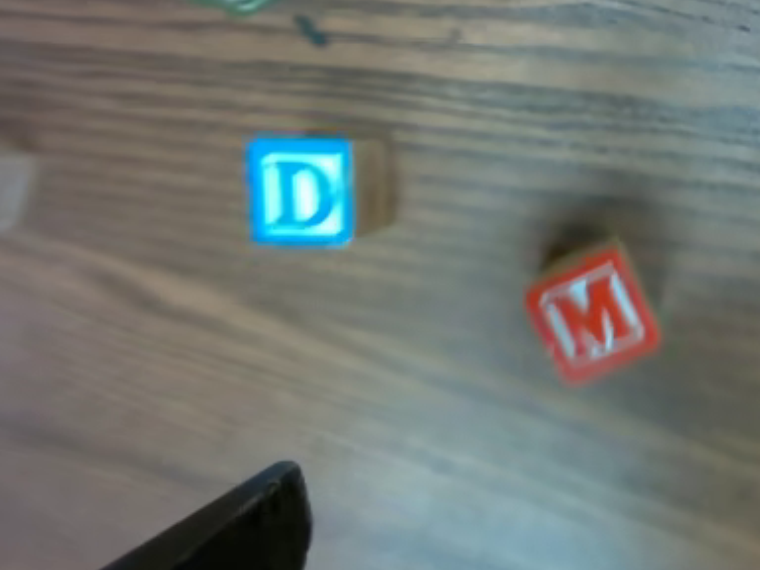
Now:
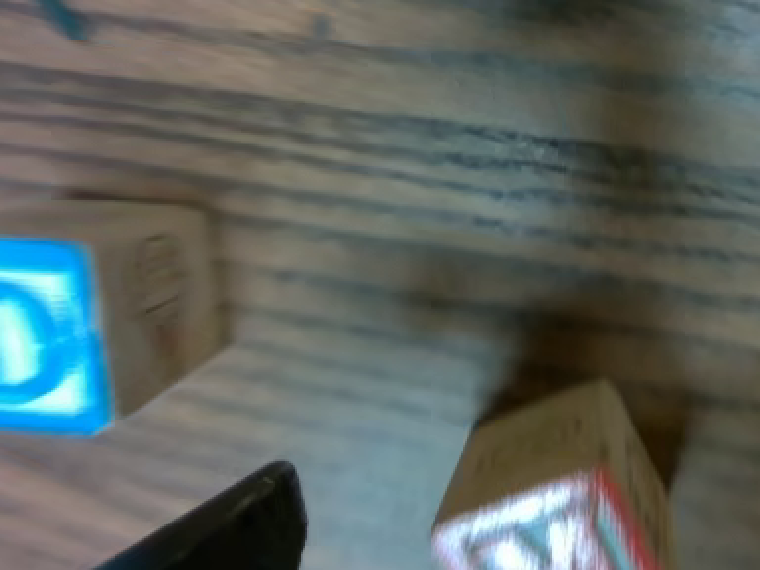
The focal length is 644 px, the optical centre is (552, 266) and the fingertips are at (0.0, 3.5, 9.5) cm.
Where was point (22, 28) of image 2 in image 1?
[289, 42]
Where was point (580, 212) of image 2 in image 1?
[599, 134]
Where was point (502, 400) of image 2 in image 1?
[553, 252]
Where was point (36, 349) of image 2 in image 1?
[318, 199]
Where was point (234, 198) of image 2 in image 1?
[401, 133]
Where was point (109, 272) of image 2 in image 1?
[354, 159]
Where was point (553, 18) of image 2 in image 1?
[583, 26]
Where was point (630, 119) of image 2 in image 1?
[625, 80]
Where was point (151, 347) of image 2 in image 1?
[365, 207]
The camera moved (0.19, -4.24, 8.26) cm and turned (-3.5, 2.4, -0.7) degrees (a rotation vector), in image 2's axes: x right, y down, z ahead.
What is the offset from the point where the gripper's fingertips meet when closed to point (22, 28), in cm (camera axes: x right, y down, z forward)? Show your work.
Same point in image 1: (289, 42)
Lens distortion: small
Corrected for the turn = (289, 42) rotated by (3.5, -2.4, 0.7) degrees = (253, -11)
Shift in x = 253 - 22 = 231 px
Pixels from centre = 253 - 552 = -299 px
Depth = (focal length * move right - pixels from centre * move ahead) / shift = (644 * 0.19 - (-299) * 8.26) / 231 = (122.36 - (-2469.74)) / 231 = 2592.1 / 231 = 11.2 cm
Right of the camera = (x - centre x) * depth / focal length = (22 - 552) * 11.2 / 644 = -9.2 cm
Down from the camera = (y - centre y) * depth / focal length = (28 - 266) * 11.2 / 644 = -4.1 cm
Offset = (right, down, depth) - fingertips = (-9.2, -4.1, 11.2) - (0.0, 3.5, 9.5) = (-9.2, -7.6, 1.7) cm
Between the fingers? no
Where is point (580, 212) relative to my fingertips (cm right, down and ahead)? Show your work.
Same point in image 1: (599, 134)
Lens distortion: small
Corrected for the turn = (599, 134) rotated by (3.5, -2.4, 0.7) degrees = (574, 93)
Shift in y = 93 - 212 = -119 px
Pixels from centre = 93 - 266 = -173 px
Depth = (focal length * move down - pixels from centre * move ahead) / shift = (644 * (-4.24) - (-173) * 8.26) / (-119) = (-2730.56 - (-1428.98)) / (-119) = -1301.58 / (-119) = 10.9 cm
Right of the camera = (x - centre x) * depth / focal length = (580 - 552) * 10.9 / 644 = 0.5 cm
Down from the camera = (y - centre y) * depth / focal length = (212 - 266) * 10.9 / 644 = -0.9 cm
Offset = (right, down, depth) - fingertips = (0.5, -0.9, 10.9) - (0.0, 3.5, 9.5) = (0.5, -4.4, 1.4) cm
Between the fingers? no
